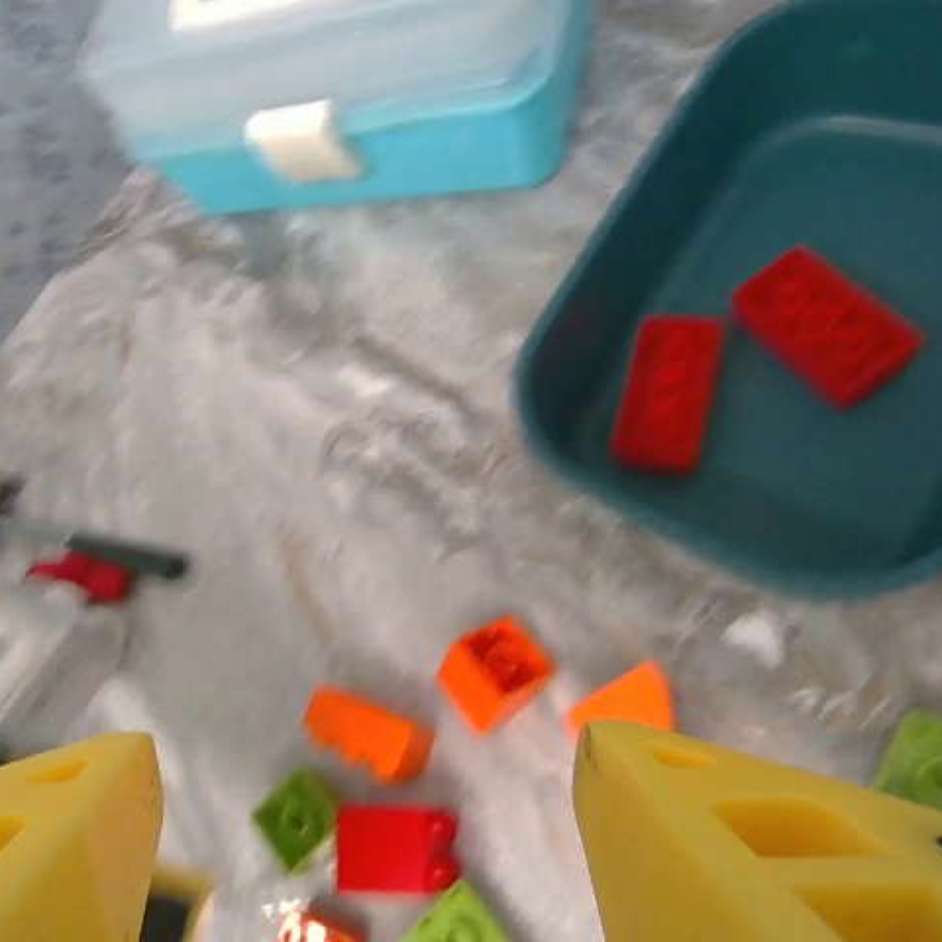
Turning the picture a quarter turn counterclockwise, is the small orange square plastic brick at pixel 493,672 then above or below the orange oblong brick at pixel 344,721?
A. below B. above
B
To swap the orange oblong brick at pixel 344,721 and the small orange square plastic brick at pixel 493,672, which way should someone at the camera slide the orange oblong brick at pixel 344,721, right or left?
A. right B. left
A
